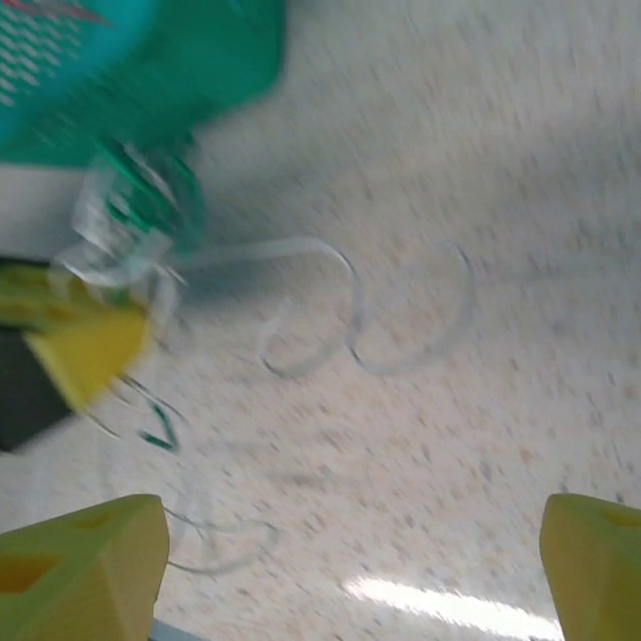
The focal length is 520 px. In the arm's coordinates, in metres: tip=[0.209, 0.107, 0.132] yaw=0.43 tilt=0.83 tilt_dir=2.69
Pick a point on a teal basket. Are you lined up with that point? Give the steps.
Teal basket: pixel (56, 83)
Spot straight below the gripper: (540, 458)
Error right in the picture: about -0.159 m
Error up in the picture: about 0.153 m
Picture right, in the arm's axes = (cos(yaw), sin(yaw)) = (cos(0.43), sin(0.43)) = (0.909, 0.417)
Picture up, in the arm's axes = (-sin(yaw), cos(yaw)) = (-0.417, 0.909)
Move = error right * picture right + error up * picture up = -0.159 * (0.909, 0.417) + 0.153 * (-0.417, 0.909) = (-0.208, 0.073) m
Goal = tip + move = (0.209, 0.107) + (-0.208, 0.073) = (0.001, 0.180) m
Length of the move = sqrt((-0.208)^2 + 0.073^2) = 0.220 m
Lined up (within 0.02 m)? 0.220 >= 0.02, so no
